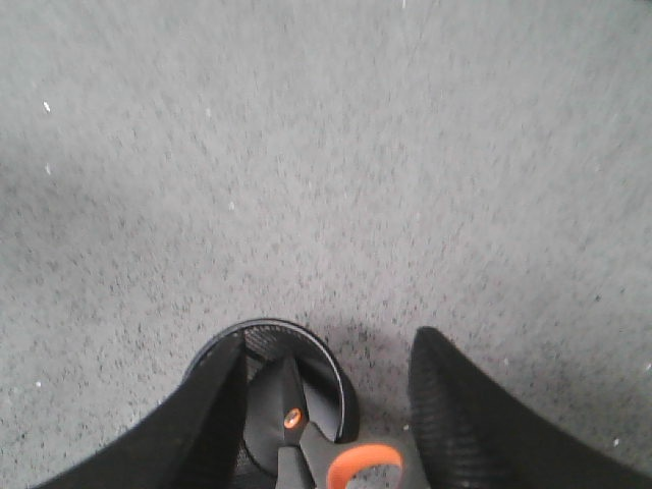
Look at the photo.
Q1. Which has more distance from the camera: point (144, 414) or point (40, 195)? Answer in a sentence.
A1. I'd go with point (40, 195).

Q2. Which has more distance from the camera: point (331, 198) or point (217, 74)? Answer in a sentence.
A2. I'd go with point (217, 74).

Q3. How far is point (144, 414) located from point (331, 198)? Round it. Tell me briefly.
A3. Around 21 centimetres.

